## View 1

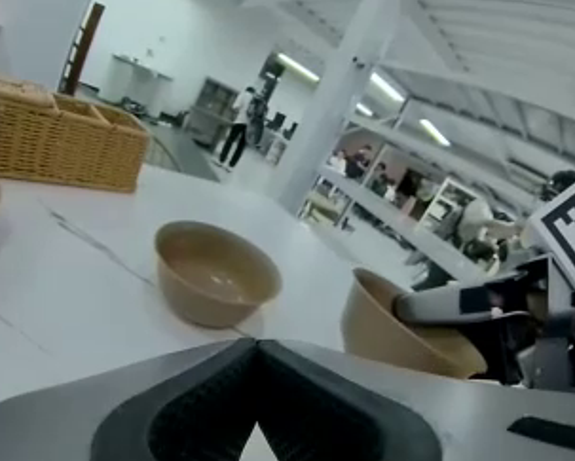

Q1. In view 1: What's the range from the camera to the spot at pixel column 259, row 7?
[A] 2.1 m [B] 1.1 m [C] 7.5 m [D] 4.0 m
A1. D

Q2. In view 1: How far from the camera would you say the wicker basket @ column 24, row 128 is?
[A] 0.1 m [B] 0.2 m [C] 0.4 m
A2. B

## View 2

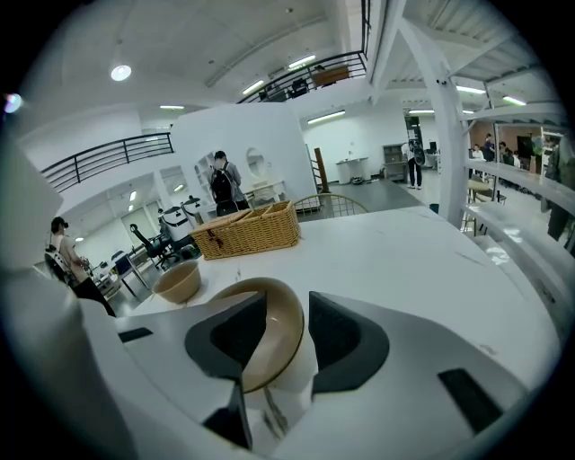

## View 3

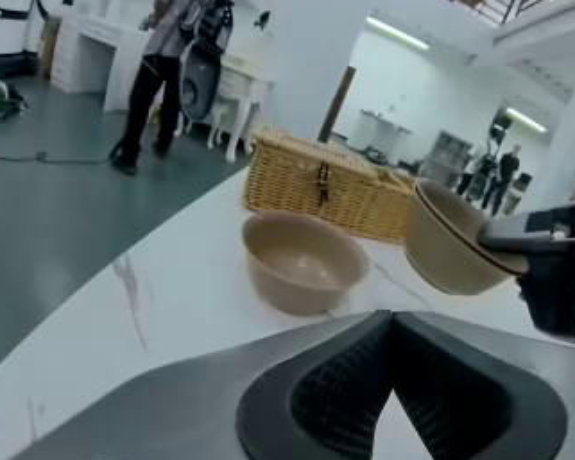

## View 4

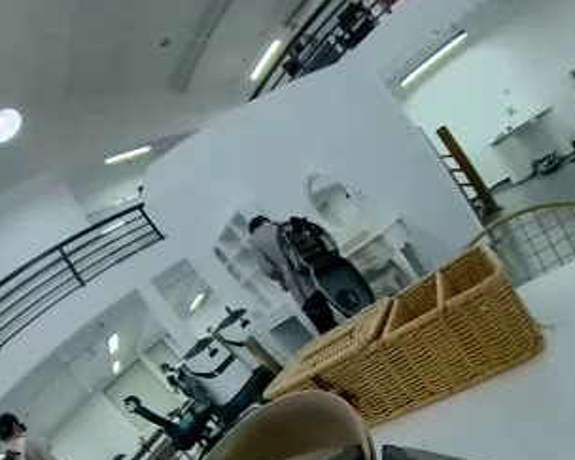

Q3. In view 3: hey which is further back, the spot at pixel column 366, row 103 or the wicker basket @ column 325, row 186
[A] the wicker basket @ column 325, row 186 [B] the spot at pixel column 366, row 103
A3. B

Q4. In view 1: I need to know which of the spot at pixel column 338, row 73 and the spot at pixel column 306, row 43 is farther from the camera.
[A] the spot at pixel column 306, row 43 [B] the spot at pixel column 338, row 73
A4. A

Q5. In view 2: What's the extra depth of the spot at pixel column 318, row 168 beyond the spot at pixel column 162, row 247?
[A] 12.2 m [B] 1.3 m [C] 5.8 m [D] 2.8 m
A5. B

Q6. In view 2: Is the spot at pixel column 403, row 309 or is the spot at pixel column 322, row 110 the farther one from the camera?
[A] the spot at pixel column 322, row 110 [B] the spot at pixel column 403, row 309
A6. A

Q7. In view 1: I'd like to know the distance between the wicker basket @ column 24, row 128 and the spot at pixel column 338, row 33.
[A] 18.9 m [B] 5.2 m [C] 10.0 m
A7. B

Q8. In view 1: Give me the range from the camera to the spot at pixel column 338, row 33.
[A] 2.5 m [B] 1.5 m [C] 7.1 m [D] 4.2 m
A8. D

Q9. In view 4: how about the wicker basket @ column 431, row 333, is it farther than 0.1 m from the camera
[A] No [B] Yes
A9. B

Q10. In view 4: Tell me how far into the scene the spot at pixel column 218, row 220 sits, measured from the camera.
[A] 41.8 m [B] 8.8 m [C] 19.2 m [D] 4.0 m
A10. D

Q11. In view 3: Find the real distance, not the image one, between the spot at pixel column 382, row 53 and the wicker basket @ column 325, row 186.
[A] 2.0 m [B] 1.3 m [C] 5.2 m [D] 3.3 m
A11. C

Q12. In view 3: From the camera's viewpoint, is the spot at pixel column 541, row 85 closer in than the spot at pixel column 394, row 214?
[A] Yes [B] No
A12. B

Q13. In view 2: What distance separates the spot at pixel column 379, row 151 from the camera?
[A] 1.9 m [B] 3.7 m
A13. B

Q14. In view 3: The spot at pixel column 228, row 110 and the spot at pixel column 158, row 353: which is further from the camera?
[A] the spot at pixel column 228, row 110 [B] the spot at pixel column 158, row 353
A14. A

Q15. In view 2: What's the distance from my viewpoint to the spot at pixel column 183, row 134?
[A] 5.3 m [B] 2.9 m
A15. B

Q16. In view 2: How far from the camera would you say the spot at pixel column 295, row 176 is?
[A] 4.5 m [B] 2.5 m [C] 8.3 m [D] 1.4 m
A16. B

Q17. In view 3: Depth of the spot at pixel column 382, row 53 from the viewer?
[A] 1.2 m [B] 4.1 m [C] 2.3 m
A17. B

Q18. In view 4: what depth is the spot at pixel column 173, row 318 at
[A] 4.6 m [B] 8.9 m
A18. A

